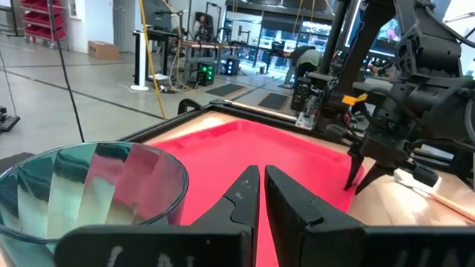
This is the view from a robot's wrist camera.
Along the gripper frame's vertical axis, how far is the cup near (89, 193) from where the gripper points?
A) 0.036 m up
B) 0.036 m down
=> B) 0.036 m down
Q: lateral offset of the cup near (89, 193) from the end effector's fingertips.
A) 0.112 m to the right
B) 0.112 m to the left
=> B) 0.112 m to the left
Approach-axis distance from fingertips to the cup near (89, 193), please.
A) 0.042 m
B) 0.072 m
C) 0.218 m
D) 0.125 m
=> A) 0.042 m
